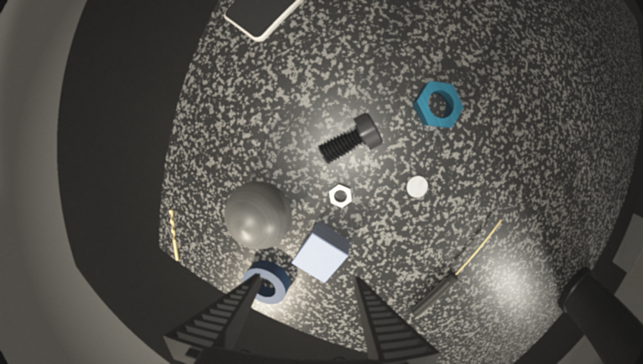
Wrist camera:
[request] In this picture, the screwdriver at column 444, row 283 is left of the gripper or right?
[reply] right
[request] the move, not forward, that aims the claw at the ball?
[reply] 4.0 cm left / 4.4 cm up
[request] Horizontally speaking, is the roll of tape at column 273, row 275 right of the tool tip? Return a boolean.
[reply] false
[request] Determine the left-right offset of the nut at column 340, row 201 from the fingertips.
[reply] 2.8 cm right
